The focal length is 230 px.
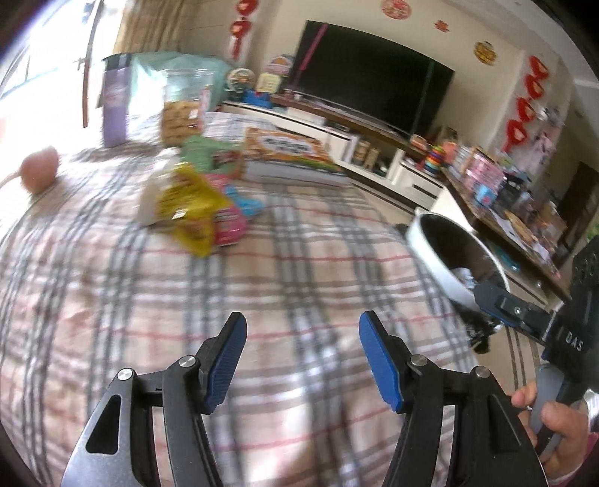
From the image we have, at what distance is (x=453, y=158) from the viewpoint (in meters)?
1.11

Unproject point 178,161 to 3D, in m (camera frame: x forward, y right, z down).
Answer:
(0.171, -0.111, -0.085)

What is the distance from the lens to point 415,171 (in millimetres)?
1413

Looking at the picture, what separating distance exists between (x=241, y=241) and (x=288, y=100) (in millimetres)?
1702

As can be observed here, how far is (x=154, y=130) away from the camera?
37.5cm

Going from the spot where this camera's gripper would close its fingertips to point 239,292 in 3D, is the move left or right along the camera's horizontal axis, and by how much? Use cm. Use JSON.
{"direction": "left", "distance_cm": 5.0}

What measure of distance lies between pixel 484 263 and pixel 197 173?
0.45 m

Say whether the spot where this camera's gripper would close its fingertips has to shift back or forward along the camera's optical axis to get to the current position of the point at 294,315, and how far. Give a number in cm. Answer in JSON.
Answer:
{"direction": "forward", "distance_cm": 4.3}

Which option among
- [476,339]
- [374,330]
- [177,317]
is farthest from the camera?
[476,339]

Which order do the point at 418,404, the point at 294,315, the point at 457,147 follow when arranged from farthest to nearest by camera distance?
the point at 457,147, the point at 294,315, the point at 418,404

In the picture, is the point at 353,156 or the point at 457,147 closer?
the point at 457,147

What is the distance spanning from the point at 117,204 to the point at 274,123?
1.66 m

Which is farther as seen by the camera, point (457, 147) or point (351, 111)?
point (351, 111)

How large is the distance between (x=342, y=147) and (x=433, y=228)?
1.39 m

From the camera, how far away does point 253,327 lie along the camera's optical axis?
15.8 cm

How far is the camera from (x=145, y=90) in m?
1.11

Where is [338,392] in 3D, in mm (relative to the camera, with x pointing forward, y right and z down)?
(137, 24, 93)

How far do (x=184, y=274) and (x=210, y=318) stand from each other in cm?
4.5

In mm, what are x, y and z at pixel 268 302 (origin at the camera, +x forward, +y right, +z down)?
(177, -27, 35)

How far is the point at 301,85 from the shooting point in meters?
1.42

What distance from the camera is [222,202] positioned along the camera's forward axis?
0.17 metres

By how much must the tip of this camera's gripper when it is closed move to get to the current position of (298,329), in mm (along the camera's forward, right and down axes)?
(34, -3, 19)

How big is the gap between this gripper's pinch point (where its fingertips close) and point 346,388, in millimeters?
65

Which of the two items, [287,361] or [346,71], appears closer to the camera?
[287,361]

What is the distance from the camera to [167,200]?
0.15 m

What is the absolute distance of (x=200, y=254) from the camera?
0.18 meters

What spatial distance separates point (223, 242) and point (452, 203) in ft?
4.09
